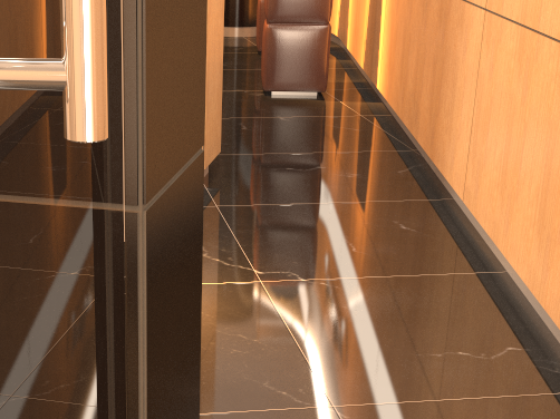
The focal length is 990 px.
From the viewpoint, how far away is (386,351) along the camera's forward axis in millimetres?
3198

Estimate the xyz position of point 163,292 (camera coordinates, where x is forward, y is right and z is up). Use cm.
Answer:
(155, -18, -13)

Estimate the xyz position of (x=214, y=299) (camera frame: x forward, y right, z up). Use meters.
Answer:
(3.56, -0.24, -0.32)

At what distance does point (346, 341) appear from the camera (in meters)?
3.26

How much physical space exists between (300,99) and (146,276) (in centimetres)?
598

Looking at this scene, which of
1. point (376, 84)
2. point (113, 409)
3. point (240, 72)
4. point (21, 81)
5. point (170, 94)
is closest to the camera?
point (21, 81)

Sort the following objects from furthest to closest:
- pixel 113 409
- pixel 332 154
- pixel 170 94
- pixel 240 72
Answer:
pixel 240 72 → pixel 332 154 → pixel 170 94 → pixel 113 409

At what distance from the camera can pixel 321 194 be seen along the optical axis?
195 inches

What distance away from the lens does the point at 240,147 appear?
584 centimetres

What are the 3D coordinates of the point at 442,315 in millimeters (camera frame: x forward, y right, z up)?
(3507, 564, -374)

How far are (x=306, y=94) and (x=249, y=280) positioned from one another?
155 inches

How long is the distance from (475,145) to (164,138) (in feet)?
9.97

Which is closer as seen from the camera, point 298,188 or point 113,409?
point 113,409

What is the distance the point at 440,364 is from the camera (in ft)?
10.2

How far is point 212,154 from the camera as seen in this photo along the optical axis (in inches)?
199

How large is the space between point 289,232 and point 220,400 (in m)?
1.61

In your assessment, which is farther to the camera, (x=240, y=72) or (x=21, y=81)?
(x=240, y=72)

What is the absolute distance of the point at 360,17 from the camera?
8.36m

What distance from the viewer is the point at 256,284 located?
3.72 meters

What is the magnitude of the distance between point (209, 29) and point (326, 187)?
99 centimetres

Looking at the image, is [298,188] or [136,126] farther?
[298,188]

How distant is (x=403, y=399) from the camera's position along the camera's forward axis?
2883mm

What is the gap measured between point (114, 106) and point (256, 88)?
6.54 meters
